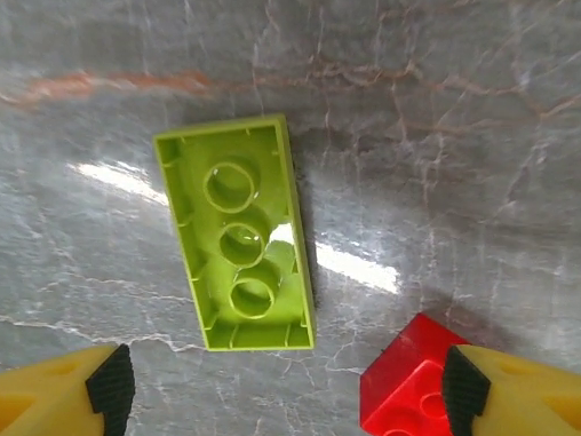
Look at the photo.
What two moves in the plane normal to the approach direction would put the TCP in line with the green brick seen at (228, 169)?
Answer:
left 0.015 meters, up 0.028 meters
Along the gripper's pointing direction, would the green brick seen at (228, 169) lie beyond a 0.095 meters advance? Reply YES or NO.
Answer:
NO
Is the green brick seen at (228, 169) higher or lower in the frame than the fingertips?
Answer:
higher
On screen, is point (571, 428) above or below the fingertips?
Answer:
below
